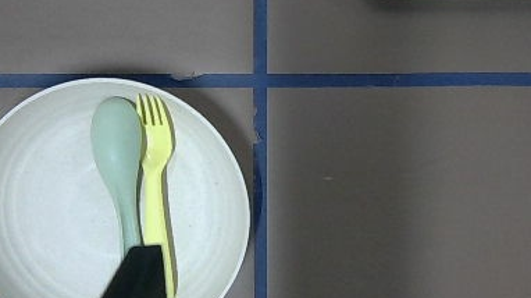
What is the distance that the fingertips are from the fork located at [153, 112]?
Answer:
Around 32.5 centimeters, I'd say.
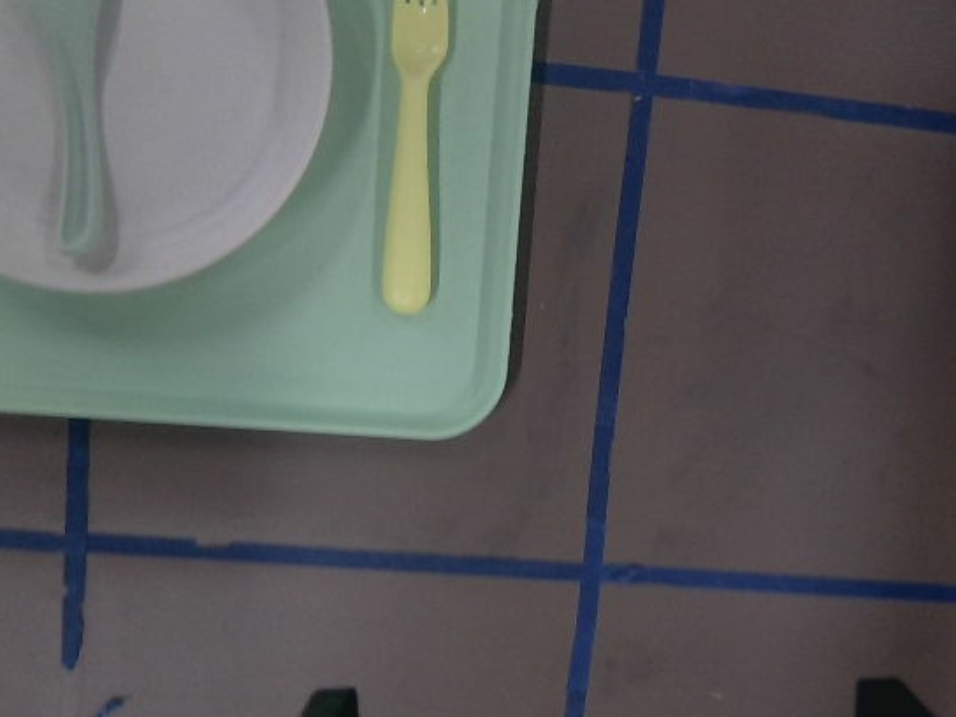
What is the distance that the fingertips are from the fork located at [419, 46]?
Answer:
Around 30.6 centimeters, I'd say.
